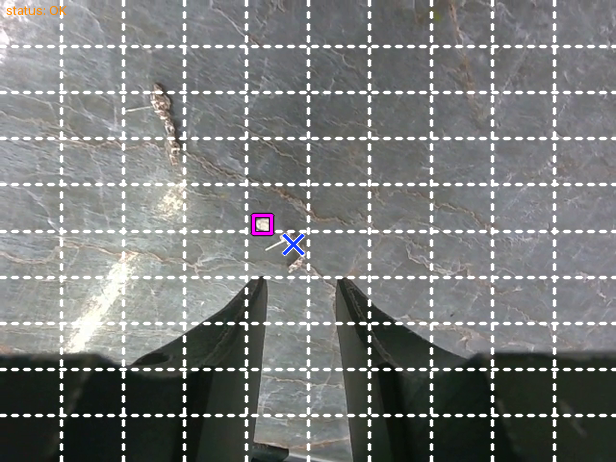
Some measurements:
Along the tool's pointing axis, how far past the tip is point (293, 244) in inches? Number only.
1.0
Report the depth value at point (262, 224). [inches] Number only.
6.3
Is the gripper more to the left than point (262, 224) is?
Nope
